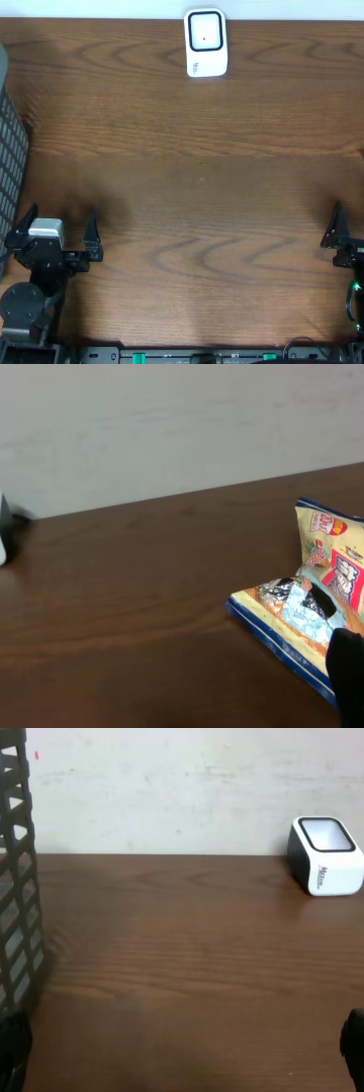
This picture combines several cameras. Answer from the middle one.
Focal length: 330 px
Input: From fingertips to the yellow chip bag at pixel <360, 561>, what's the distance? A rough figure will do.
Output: 30 centimeters
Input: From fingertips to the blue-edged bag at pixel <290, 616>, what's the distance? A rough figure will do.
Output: 19 centimeters
